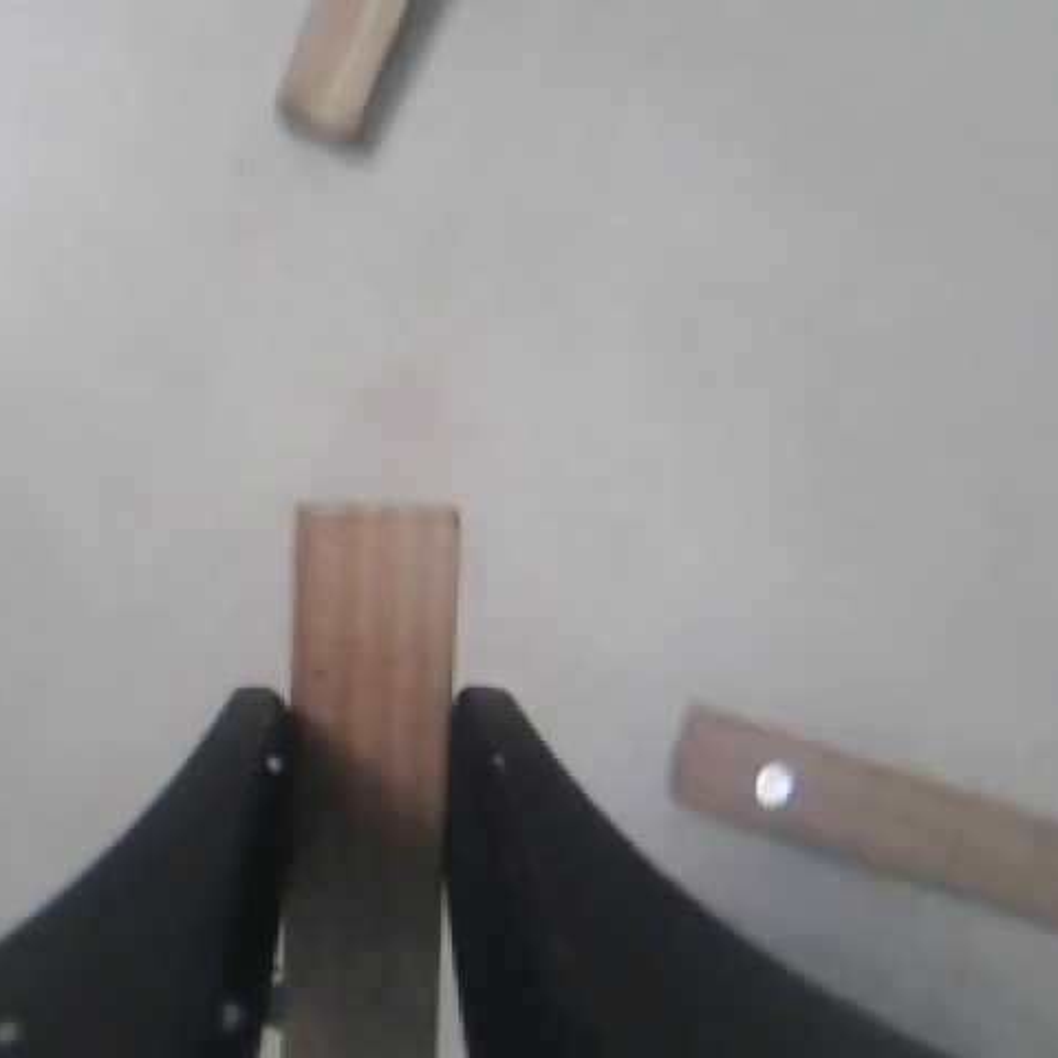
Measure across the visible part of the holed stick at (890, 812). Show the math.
Real size ≈ 2.0 cm
Edges: (871, 870), (904, 770)
Apparent size = √((904 − 871)² + (870 − 770)²) = 105 px
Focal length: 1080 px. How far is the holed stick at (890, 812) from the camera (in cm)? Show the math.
Depth = focal length × real size ÷ apparent size = 1080 × 2.0 ÷ 105 = 20.6 cm
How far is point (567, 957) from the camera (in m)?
0.067
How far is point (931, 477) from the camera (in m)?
0.213
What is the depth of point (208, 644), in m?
0.218
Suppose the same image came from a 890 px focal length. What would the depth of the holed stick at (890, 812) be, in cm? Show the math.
Depth = focal length × real size ÷ apparent size = 890 × 2.0 ÷ 105 = 17.0 cm
